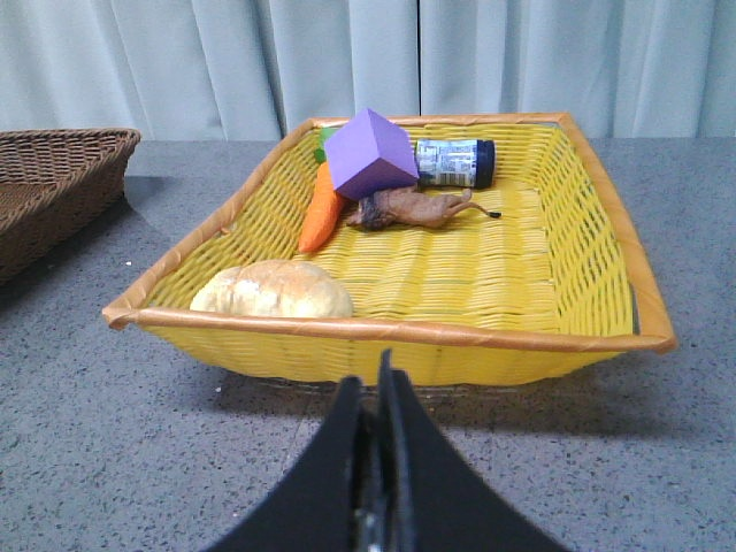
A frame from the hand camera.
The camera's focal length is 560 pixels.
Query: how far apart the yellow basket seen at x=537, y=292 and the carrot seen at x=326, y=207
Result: Best guess: 0.199 meters.
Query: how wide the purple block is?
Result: About 0.080 meters.
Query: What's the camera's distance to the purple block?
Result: Maybe 0.493 meters.
